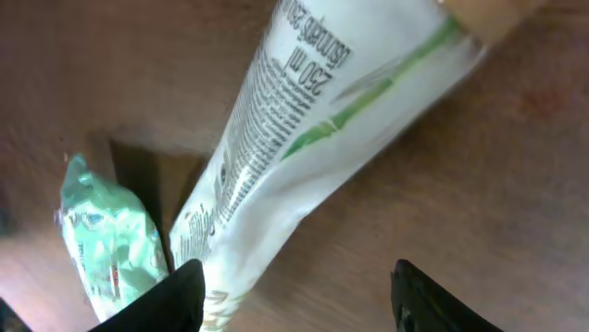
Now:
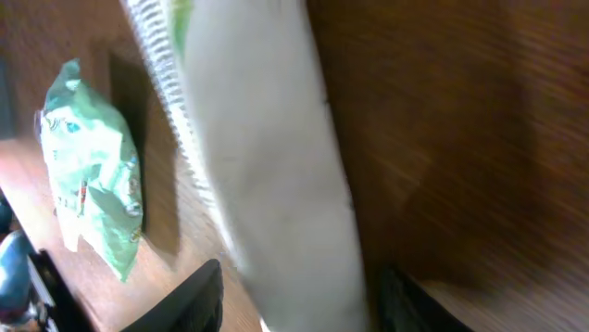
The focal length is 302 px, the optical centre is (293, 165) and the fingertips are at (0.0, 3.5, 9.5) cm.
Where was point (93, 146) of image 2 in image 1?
[117, 231]
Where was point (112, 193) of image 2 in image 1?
[142, 270]
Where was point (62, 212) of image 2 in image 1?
[97, 301]
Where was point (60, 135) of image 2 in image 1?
[84, 229]
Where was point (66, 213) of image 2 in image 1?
[101, 301]
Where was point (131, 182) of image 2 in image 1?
[156, 255]
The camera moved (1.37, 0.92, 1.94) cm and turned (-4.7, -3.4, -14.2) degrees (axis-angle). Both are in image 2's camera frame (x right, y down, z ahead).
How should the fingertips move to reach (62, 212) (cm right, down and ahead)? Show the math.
Match in image 1: (97, 301)
Lens distortion: small
Corrected for the turn = (97, 301) rotated by (4.7, 3.4, 14.2) degrees = (104, 222)
Disparity in x = 104 - 62 = 42 px
Pixels from centre = 104 - 293 = -189 px
Depth = (focal length * move right - pixels from centre * move ahead) / disparity = (302 * 1.37 - (-189) * 1.94) / 42 = (413.74 - (-366.66)) / 42 = 780.4 / 42 = 18.6 cm
Right of the camera ~ -14.5 cm
Down from the camera ~ 2.9 cm
Offset = (right, down, depth) - fingertips = (-14.5, 2.9, 18.6) - (0.0, 3.5, 9.5) = (-14.5, -0.6, 9.1) cm
Would closing now pinch that exact spot? no
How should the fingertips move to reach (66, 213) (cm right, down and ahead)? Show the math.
Match in image 1: (101, 301)
Lens distortion: small
Corrected for the turn = (101, 301) rotated by (4.7, 3.4, 14.2) degrees = (107, 223)
Disparity in x = 107 - 66 = 41 px
Pixels from centre = 107 - 293 = -186 px
Depth = (focal length * move right - pixels from centre * move ahead) / disparity = (302 * 1.37 - (-186) * 1.94) / 41 = (413.74 - (-360.84)) / 41 = 774.58 / 41 = 18.9 cm
Right of the camera ~ -14.4 cm
Down from the camera ~ 3.0 cm
Offset = (right, down, depth) - fingertips = (-14.4, 3.0, 18.9) - (0.0, 3.5, 9.5) = (-14.4, -0.5, 9.4) cm
Would closing now pinch that exact spot? no
